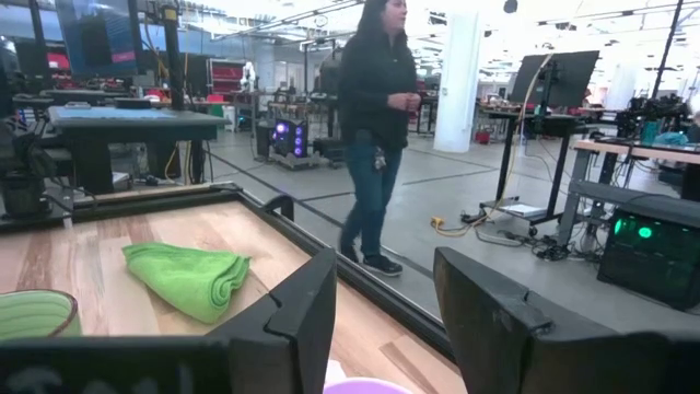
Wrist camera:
If the camera panned left, would the green cloth at pixel (193, 277)'s distance from the centre of the view grow?
No.
If the robot turns its camera a little to the right, does the green mug at pixel (37, 311) move toward the middle of the view?
No.
